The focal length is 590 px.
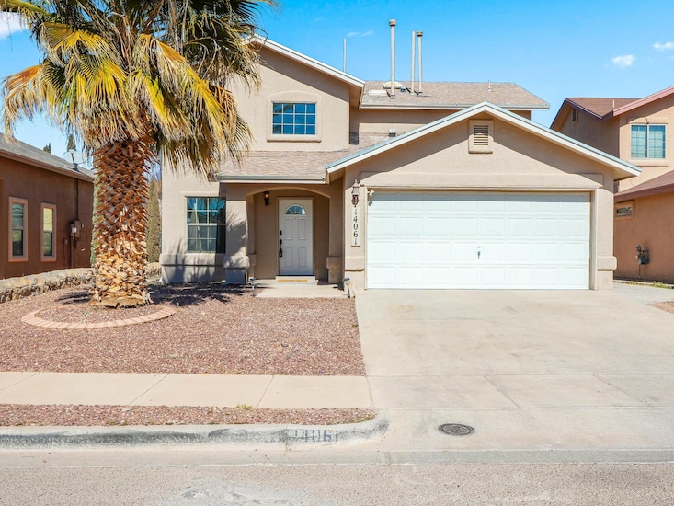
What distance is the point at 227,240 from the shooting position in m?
16.2

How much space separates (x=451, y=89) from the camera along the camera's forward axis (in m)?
21.7

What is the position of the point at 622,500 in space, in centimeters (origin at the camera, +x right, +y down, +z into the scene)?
(199, 172, 405)

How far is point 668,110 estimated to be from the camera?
21150mm

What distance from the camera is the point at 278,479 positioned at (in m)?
4.47

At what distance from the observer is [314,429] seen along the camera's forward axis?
17.5 feet

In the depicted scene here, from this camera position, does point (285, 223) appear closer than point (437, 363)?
No

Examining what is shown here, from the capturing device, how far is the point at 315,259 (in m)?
17.3

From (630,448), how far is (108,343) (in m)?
7.11

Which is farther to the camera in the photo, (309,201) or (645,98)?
(645,98)

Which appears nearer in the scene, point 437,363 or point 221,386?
point 221,386

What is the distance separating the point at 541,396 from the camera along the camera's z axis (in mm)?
6798

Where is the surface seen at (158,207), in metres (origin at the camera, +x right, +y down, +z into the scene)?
(-7.99, -2.03, 26.75)

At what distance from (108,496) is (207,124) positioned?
26.6 ft

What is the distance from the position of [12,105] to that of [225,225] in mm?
7212

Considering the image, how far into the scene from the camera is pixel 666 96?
20.9 meters

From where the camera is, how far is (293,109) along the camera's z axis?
58.3 ft

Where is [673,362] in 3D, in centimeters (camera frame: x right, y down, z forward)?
(483, 157, 843)

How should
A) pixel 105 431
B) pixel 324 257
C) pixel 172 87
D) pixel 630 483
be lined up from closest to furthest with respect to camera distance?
pixel 630 483 < pixel 105 431 < pixel 172 87 < pixel 324 257

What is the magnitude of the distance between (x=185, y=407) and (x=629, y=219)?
61.5 ft

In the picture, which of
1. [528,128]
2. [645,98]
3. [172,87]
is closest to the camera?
[172,87]

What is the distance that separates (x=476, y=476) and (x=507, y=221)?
10.7m

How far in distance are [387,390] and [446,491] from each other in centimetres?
280
